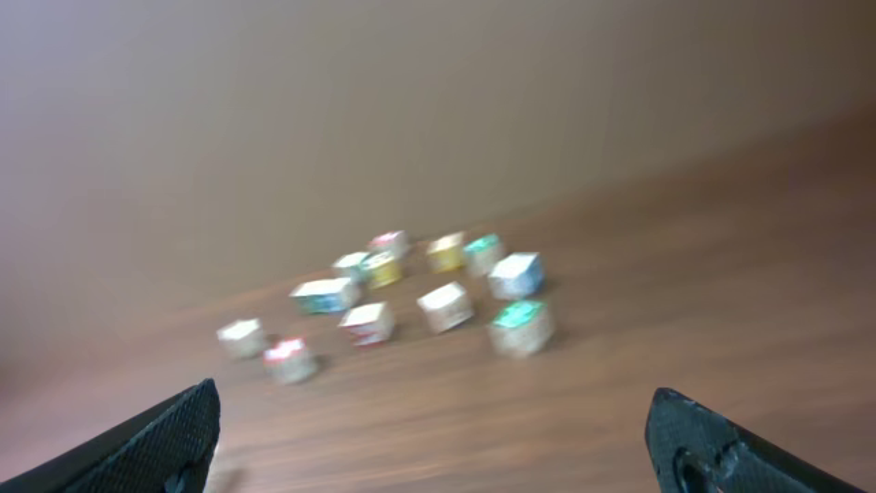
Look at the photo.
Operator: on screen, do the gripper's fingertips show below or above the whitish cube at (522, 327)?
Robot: The gripper's fingertips appear below the whitish cube at (522, 327) in the photo.
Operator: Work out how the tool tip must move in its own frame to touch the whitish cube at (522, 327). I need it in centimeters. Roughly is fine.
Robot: It's 7 centimeters right, 14 centimeters down and 23 centimeters forward.
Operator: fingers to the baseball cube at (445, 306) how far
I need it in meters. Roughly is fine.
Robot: 0.33 meters away.
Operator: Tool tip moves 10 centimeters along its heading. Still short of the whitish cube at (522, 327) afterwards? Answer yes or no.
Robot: Yes
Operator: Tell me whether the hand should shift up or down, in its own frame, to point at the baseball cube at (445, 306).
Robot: Move down.
